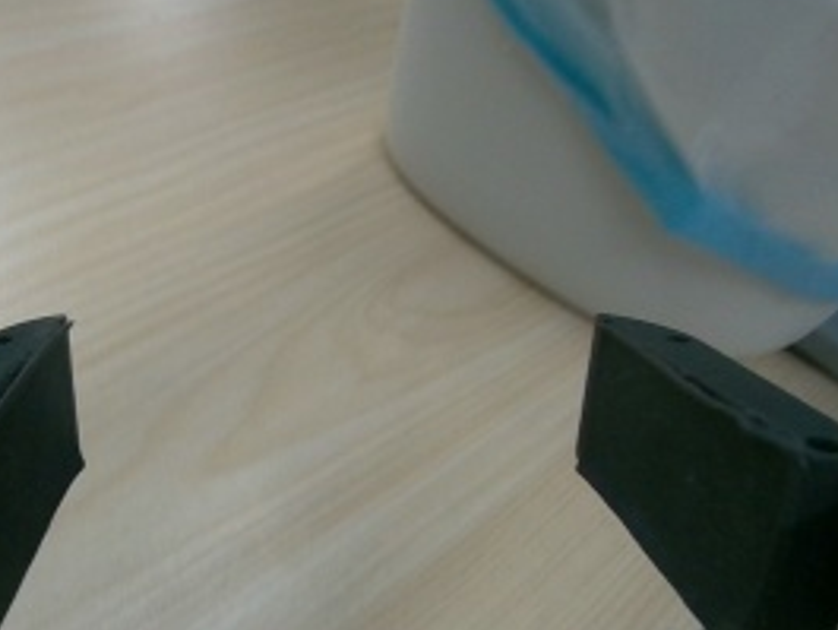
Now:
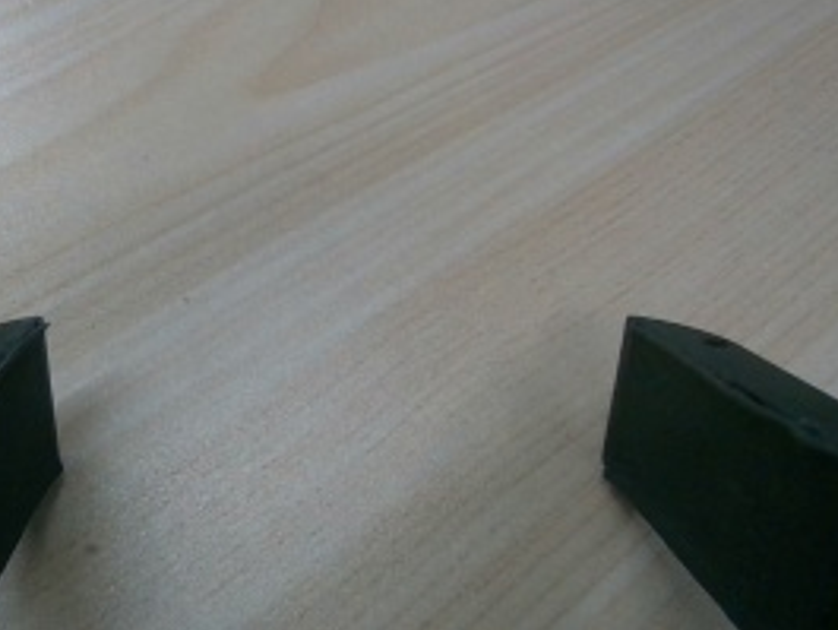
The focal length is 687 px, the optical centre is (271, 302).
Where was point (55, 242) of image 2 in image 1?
[51, 604]
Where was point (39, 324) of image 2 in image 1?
on the gripper
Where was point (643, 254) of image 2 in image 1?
[482, 611]
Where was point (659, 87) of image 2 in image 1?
[497, 461]
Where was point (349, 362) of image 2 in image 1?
out of view
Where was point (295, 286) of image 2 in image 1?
out of view
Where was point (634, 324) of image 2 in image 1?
on the gripper
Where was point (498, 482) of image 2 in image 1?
out of view
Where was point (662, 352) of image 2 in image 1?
on the gripper
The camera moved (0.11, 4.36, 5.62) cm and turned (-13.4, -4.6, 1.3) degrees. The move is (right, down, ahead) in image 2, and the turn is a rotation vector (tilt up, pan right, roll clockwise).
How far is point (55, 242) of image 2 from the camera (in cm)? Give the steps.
Same point in image 1: (51, 604)
Lens distortion: small
Without the rotation = (51, 604) rotated by (13.4, 4.6, -1.3) degrees = (128, 427)
Disparity in y = 427 - 242 = 185 px
Pixels from centre = 427 - 302 = 125 px
Depth = (focal length · move down - pixels from centre · move ahead) / disparity = (687 · 4.36 - 125 · 5.62) / 185 = (2995.32 - 702.5) / 185 = 2292.82 / 185 = 12.4 cm
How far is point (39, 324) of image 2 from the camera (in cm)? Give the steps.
Same point in image 1: it moves with the camera, so can't triangulate
Depth ≈ 8.5 cm
